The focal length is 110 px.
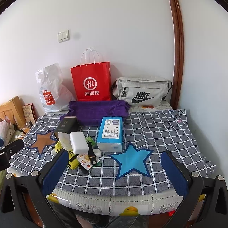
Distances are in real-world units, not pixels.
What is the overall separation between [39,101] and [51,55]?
0.45 metres

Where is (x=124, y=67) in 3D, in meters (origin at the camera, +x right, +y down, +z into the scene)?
(0.077, -0.321, 0.703)

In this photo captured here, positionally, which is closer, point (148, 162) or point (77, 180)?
point (77, 180)

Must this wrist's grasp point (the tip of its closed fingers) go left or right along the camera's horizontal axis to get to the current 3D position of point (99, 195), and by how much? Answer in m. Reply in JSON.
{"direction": "left", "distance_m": 0.046}

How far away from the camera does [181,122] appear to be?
1.666 ft

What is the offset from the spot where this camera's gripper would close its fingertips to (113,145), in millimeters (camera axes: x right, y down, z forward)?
(-4, 68, 245)

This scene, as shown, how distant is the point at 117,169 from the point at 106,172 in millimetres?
39

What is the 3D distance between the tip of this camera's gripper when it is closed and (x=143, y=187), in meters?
0.24

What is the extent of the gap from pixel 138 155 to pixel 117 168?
0.290 feet

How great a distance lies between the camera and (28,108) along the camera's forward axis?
83.1 centimetres

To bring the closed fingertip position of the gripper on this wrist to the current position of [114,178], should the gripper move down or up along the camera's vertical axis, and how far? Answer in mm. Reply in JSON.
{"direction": "down", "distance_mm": 160}

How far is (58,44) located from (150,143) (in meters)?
0.86

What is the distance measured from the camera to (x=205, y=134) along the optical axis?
16.82 inches

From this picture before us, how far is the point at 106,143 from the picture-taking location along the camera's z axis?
0.37m

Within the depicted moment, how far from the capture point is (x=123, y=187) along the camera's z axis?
267 mm

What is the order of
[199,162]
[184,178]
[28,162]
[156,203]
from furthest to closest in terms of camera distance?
1. [28,162]
2. [199,162]
3. [156,203]
4. [184,178]

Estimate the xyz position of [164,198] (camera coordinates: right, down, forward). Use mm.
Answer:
(151, 246, 220)

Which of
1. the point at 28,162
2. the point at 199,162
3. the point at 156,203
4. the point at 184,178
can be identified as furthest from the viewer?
the point at 28,162

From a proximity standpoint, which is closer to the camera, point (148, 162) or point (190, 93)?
point (148, 162)

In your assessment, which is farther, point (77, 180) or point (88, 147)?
point (88, 147)

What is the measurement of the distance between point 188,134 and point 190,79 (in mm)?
375

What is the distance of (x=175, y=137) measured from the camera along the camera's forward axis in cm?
41.9

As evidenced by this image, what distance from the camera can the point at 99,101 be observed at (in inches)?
27.33

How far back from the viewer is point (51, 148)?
411mm

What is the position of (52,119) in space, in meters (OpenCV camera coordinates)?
(-0.395, 0.032, 0.612)

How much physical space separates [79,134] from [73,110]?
0.990 ft

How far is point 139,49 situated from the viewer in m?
0.63
